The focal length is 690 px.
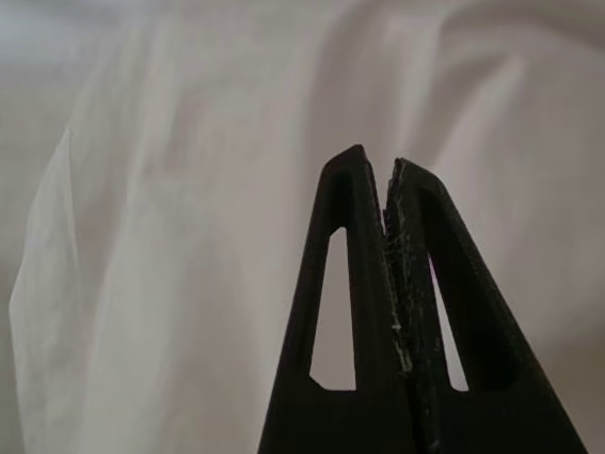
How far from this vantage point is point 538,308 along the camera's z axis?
0.23m

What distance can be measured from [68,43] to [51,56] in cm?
1.7

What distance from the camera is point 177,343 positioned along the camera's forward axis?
0.859 ft

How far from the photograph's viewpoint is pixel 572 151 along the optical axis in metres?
0.26

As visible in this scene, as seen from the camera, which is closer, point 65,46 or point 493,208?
point 493,208

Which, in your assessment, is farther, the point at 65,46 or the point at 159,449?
the point at 65,46

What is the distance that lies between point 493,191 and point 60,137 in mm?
244

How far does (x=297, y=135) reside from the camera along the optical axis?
0.28m

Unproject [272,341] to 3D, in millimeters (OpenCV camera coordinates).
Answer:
(-10, 41, 247)

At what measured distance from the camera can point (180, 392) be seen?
25.1cm

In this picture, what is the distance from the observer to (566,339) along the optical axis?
0.767 feet

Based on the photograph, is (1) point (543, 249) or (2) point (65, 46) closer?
(1) point (543, 249)

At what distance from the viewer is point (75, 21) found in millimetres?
465

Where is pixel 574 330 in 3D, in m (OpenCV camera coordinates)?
(0.094, 0.036, 0.235)

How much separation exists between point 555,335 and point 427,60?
118 mm

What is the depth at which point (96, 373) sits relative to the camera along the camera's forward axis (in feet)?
0.95

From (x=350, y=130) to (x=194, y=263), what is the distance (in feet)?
0.27

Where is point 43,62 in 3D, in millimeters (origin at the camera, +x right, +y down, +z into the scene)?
(-158, -100, 425)

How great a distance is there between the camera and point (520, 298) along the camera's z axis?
234 millimetres

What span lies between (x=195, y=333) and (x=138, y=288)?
0.04 m

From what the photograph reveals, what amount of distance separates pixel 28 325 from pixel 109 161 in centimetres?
8.5
